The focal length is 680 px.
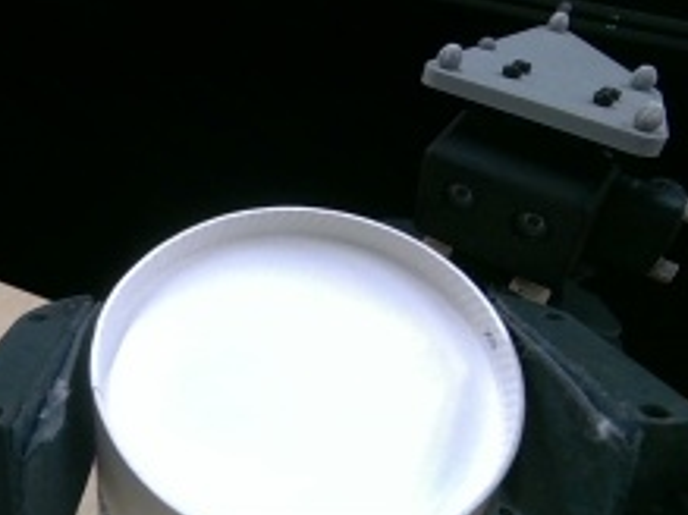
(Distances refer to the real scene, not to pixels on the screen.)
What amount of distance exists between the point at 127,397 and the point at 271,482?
0.02m

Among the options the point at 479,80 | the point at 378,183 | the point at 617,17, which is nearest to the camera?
the point at 479,80

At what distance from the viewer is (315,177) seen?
3.848 feet

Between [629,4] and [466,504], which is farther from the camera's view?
[629,4]

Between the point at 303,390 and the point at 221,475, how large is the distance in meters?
0.01

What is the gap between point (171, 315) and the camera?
0.282 ft

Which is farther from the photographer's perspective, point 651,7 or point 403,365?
point 651,7

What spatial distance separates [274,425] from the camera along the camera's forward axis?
81mm

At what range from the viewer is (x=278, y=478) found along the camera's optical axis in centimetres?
7.7

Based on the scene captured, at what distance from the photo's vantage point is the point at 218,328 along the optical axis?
0.284ft

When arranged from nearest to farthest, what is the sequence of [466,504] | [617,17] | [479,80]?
1. [466,504]
2. [479,80]
3. [617,17]

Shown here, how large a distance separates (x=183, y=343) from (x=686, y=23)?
1117 millimetres

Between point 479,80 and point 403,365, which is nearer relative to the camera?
point 403,365

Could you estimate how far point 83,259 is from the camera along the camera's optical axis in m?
1.29

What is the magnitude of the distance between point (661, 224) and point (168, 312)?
0.13m

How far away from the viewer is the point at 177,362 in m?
0.08

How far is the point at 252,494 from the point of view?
7.5cm

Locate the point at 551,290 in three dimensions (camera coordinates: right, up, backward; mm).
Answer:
(52, -9, -188)

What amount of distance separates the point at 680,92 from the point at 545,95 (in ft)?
3.26

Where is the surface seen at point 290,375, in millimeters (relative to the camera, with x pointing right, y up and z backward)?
(-7, -15, -85)

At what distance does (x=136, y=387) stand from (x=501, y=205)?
0.12 metres

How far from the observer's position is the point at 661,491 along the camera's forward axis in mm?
72

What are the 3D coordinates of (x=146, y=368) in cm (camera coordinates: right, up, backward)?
(-2.4, -1.4, -8.1)
